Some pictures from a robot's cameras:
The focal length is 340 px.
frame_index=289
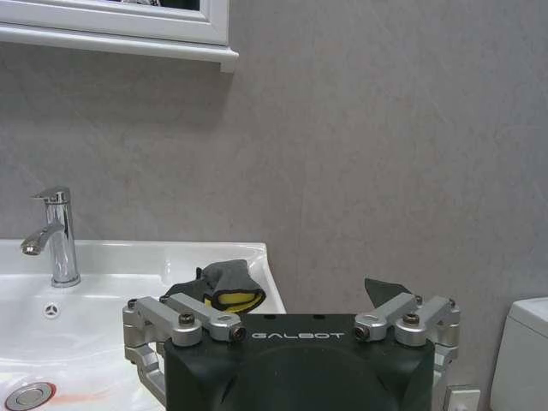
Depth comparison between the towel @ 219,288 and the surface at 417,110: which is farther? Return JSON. {"answer": "surface at 417,110"}
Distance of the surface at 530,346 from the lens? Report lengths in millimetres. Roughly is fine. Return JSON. {"answer_mm": 831}
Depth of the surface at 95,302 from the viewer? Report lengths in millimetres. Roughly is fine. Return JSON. {"answer_mm": 612}
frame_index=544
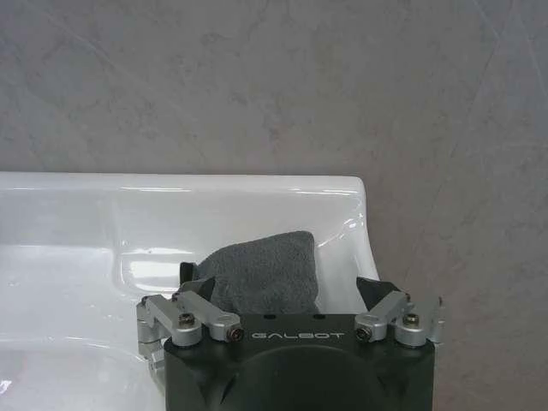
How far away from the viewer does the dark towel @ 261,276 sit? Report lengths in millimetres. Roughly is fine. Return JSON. {"answer_mm": 226}
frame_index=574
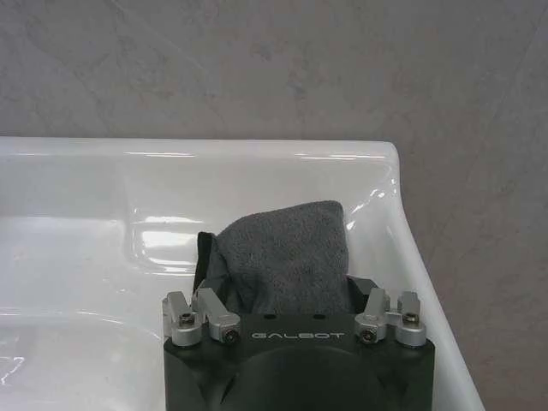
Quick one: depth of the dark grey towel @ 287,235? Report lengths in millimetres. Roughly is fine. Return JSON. {"answer_mm": 211}
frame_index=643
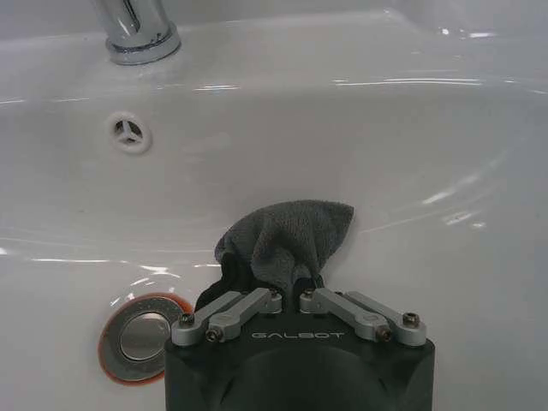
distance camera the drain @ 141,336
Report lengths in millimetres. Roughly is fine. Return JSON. {"answer_mm": 219}
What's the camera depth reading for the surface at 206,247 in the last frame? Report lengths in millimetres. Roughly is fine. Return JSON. {"answer_mm": 243}
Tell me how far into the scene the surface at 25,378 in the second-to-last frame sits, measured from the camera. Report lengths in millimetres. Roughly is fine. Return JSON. {"answer_mm": 221}
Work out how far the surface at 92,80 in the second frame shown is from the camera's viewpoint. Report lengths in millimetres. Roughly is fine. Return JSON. {"answer_mm": 248}
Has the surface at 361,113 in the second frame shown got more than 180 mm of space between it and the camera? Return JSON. {"answer": true}
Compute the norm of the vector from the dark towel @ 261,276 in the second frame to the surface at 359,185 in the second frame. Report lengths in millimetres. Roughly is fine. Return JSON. {"answer_mm": 121}
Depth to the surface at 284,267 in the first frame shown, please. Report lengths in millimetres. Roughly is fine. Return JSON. {"answer_mm": 789}
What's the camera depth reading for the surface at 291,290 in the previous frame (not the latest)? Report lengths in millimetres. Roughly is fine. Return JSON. {"answer_mm": 182}
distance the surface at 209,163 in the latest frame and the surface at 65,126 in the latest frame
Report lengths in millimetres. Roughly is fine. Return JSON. {"answer_mm": 95}
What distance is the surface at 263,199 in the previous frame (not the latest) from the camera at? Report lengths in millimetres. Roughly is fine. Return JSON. {"answer_mm": 266}
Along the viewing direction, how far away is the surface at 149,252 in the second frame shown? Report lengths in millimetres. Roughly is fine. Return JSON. {"answer_mm": 292}
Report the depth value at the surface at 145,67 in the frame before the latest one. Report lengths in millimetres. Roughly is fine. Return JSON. {"answer_mm": 238}
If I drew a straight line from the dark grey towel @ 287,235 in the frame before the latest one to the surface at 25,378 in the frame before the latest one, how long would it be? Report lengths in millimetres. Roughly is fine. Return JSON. {"answer_mm": 200}
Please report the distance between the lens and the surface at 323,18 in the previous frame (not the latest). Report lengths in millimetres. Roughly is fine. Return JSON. {"answer_mm": 218}
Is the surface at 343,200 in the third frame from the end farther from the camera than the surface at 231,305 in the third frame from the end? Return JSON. {"answer": true}
